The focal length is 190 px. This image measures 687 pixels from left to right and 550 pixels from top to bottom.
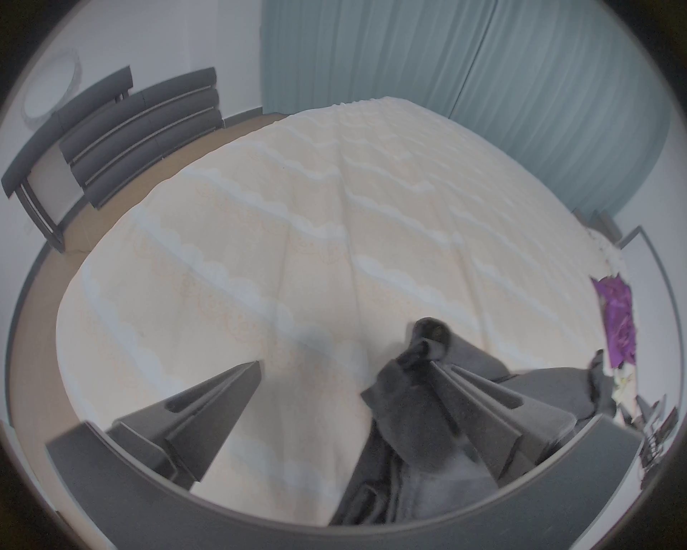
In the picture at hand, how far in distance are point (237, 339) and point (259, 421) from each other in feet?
0.159

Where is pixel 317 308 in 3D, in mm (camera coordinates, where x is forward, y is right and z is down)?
(120, -16, 22)

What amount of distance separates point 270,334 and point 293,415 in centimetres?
4.8

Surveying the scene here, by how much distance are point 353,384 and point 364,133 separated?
1.202ft

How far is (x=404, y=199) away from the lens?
19.5 centimetres

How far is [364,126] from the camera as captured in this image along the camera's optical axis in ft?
1.001

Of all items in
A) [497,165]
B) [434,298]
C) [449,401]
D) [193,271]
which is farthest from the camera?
[497,165]

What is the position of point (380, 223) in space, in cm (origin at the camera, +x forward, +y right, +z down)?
(17.0, 3.6, -4.8)

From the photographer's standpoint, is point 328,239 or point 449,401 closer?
point 449,401

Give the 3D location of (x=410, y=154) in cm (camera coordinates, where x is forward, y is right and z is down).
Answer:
(26.6, 11.3, -20.0)

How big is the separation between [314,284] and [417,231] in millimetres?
114

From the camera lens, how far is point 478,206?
0.232 m

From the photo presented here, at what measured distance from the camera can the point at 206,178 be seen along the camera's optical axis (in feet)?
0.507

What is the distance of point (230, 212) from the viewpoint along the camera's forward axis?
144 mm

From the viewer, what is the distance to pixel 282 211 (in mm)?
157

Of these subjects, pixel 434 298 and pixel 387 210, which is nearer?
pixel 434 298

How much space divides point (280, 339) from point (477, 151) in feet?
2.398

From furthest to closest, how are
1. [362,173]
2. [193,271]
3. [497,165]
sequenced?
[497,165]
[362,173]
[193,271]

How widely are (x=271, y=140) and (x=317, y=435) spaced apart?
31.3 centimetres

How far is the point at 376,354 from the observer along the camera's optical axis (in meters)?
0.109

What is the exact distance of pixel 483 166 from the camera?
1.190 feet

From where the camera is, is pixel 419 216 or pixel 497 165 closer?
pixel 419 216

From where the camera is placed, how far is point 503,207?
0.848 ft
